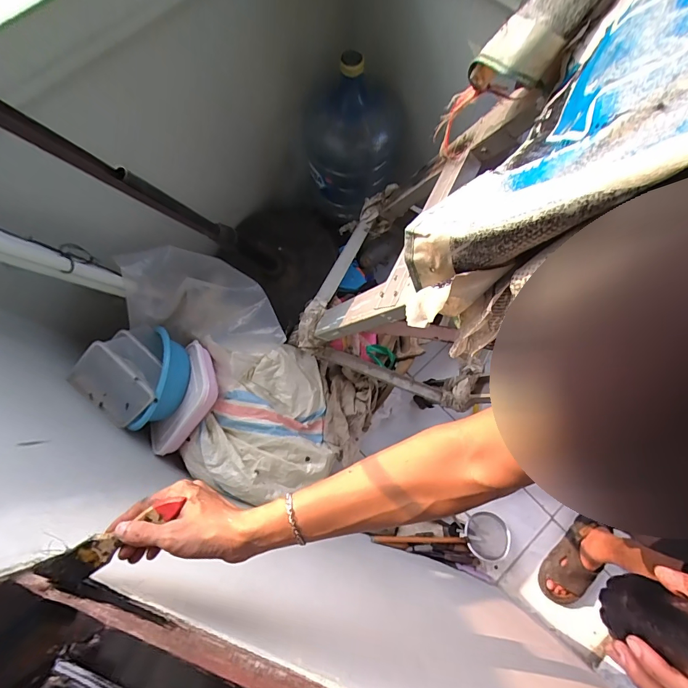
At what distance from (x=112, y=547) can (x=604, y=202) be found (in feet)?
1.711

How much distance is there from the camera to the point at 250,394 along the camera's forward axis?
0.893m

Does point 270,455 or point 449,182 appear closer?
point 449,182

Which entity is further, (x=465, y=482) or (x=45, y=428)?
(x=45, y=428)

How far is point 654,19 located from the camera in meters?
0.286

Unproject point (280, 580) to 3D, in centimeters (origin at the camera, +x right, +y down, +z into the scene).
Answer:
(-9.2, 34.4, 54.8)

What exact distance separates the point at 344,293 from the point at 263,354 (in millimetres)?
346

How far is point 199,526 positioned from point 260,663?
0.146 m

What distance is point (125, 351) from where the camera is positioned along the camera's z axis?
83.3 cm

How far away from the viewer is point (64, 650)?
292mm

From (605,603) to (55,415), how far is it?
0.867 m

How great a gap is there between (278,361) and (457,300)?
0.613 m

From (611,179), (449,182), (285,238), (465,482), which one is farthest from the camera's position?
(285,238)

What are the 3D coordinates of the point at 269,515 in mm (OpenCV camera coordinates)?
(-72, 164, 362)

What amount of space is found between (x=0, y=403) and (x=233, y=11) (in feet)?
2.821

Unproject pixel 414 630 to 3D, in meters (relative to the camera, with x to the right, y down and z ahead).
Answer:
(0.103, 0.419, 0.552)

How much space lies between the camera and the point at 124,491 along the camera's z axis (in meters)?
0.658

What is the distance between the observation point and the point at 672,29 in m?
0.271

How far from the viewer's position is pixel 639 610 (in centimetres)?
27.6

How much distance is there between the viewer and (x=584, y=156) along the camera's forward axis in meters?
0.281

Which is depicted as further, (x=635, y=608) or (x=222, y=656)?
(x=222, y=656)

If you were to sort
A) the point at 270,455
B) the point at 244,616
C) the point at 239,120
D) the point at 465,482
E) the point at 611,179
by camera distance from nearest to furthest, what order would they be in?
1. the point at 611,179
2. the point at 465,482
3. the point at 244,616
4. the point at 270,455
5. the point at 239,120

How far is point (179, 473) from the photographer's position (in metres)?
0.898
